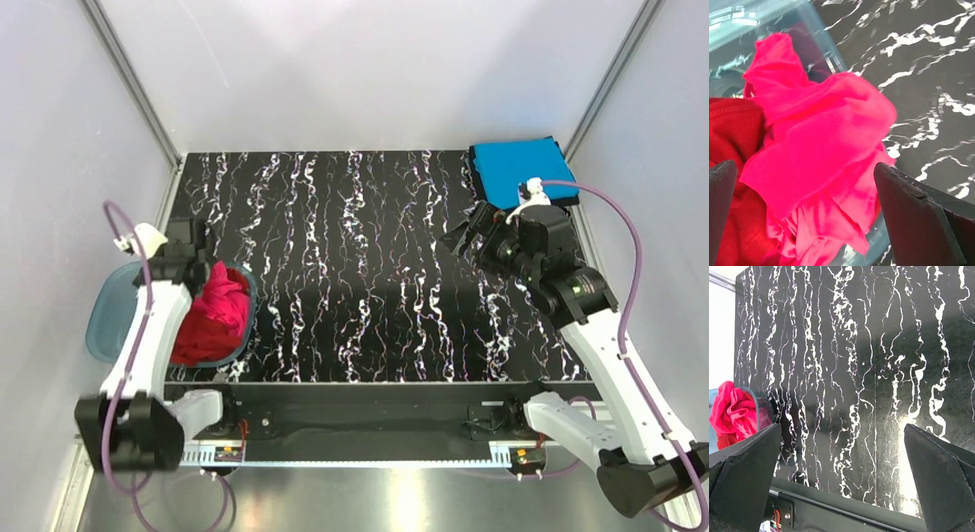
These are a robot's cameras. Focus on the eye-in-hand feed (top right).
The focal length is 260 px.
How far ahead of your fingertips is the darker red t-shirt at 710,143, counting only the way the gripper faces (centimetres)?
Close to 5.8 cm.
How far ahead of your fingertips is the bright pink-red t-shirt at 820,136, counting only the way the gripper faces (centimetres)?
Close to 5.3 cm.
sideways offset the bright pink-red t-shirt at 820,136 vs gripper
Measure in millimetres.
Around 12 mm to the right.
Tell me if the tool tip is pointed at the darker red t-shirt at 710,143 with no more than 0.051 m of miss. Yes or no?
No
